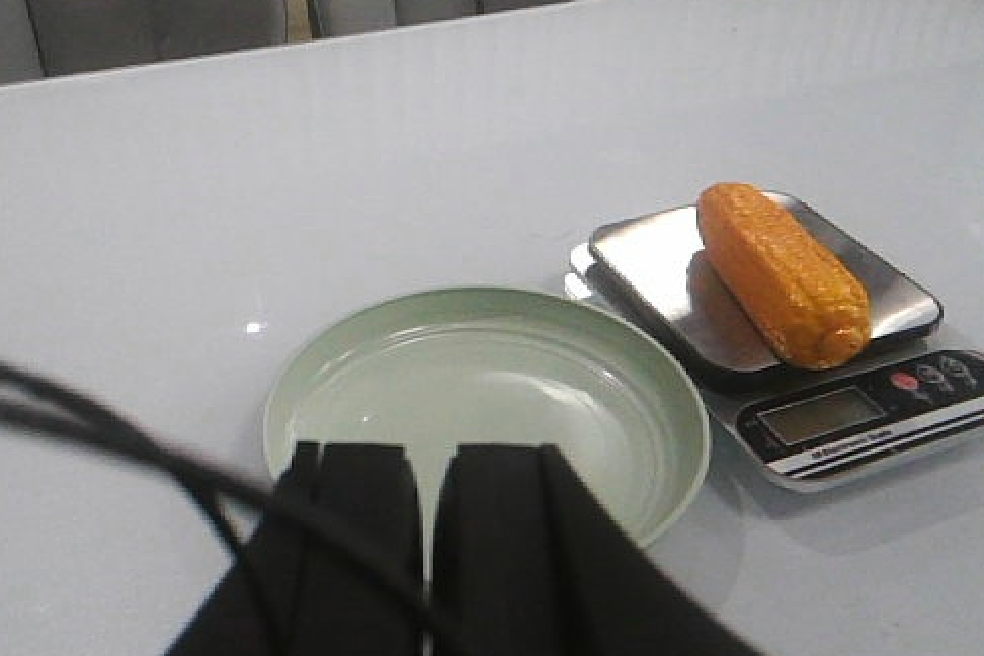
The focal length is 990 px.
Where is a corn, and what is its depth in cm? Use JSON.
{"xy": [808, 306], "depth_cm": 43.8}
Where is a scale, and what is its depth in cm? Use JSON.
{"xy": [818, 428], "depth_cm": 44.3}
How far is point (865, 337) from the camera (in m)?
0.438
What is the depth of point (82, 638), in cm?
38.7
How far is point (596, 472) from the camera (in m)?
0.444
